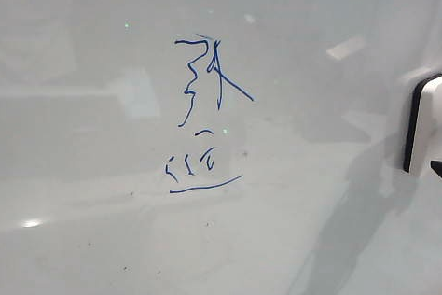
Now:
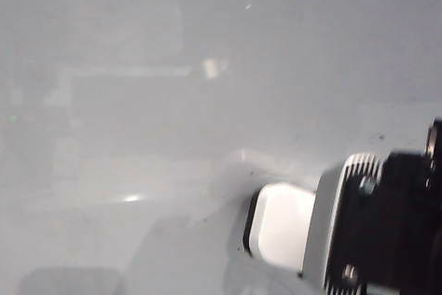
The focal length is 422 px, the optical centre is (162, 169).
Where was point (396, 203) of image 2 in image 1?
moved
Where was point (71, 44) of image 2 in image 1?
out of view
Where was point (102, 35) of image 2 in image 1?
out of view
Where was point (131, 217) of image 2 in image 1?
[28, 242]
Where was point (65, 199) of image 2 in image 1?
out of view
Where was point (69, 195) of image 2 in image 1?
out of view
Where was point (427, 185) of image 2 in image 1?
moved
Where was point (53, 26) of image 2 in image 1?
out of view
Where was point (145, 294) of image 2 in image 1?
out of view
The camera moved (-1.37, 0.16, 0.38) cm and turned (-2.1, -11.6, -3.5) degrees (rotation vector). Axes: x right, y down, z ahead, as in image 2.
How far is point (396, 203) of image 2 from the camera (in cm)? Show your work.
Match in image 1: it moved, so can't triangulate
Depth by eye ≈ 24.1 cm
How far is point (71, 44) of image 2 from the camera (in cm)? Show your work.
Match in image 1: out of view, so can't triangulate
Depth by eye ≈ 27.8 cm
